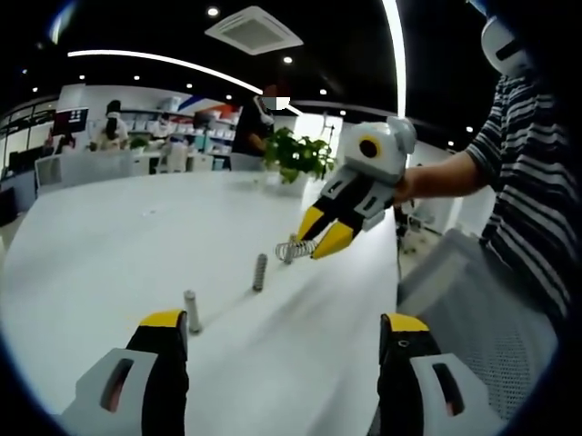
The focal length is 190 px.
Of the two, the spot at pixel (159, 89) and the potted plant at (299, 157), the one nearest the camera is the potted plant at (299, 157).
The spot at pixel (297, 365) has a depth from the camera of 16.1 centimetres.
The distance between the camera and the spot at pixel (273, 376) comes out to 14.4 centimetres.
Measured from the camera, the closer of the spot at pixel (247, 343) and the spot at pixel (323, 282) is the spot at pixel (247, 343).
